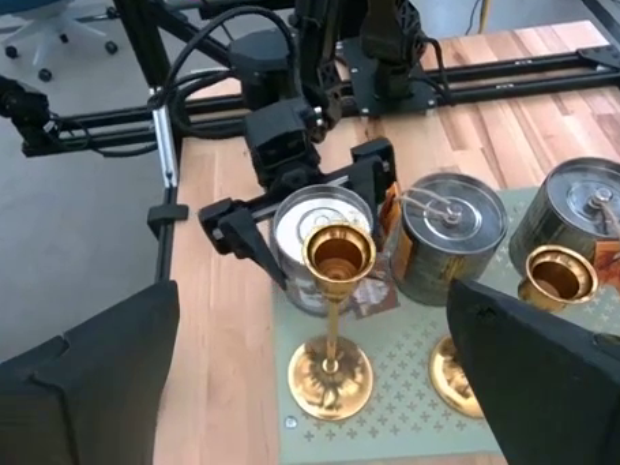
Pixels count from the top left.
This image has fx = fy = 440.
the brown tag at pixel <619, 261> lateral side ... right
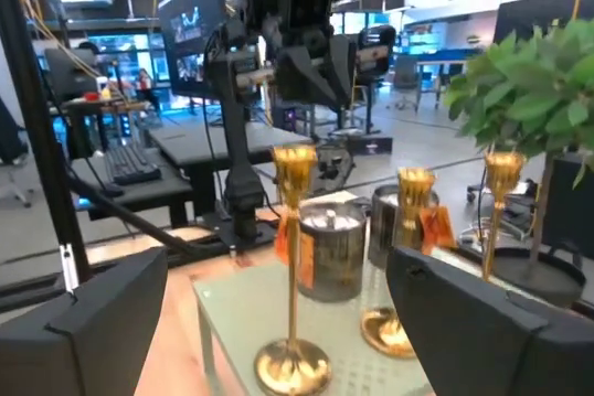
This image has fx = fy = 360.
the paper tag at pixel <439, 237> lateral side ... right
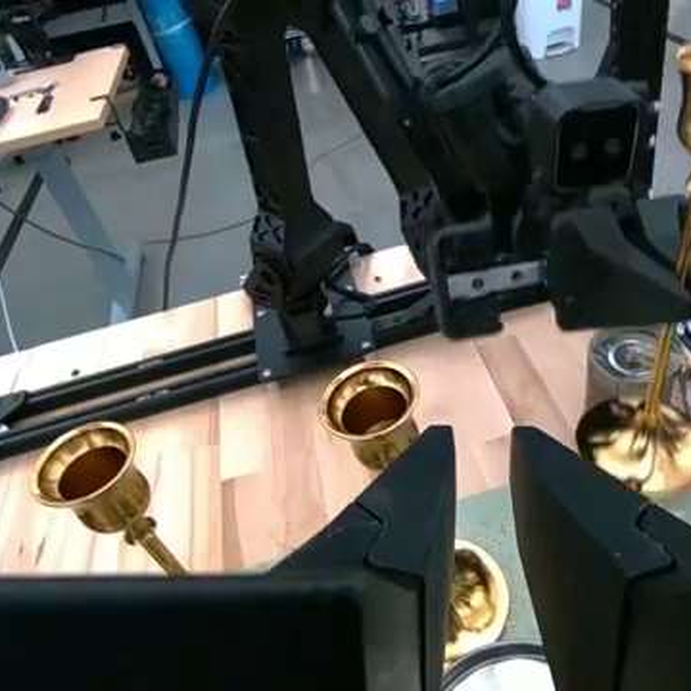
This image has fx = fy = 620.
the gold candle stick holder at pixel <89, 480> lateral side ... left
